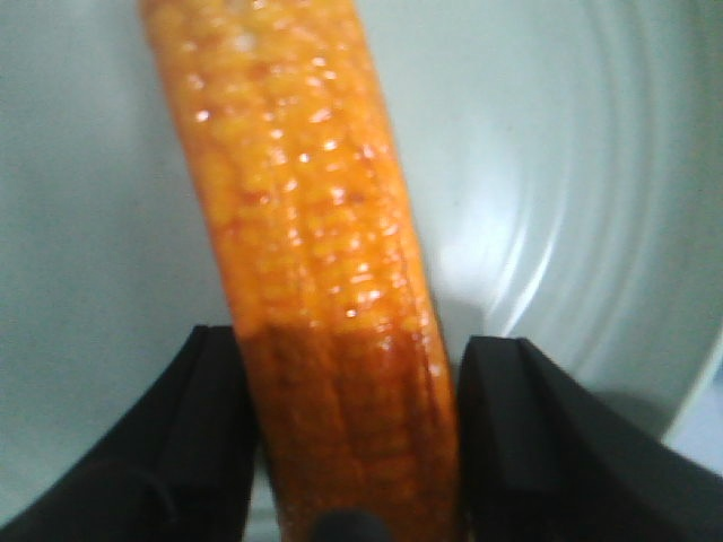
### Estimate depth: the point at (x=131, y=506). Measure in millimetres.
69 millimetres.

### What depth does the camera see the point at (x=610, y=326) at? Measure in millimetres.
129 millimetres.

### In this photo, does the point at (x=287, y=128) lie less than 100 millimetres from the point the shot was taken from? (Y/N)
Y.

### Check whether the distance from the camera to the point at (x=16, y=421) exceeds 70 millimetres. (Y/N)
Y.

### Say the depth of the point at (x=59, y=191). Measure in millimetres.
117 millimetres.

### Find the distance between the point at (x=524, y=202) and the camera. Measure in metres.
0.130 metres.

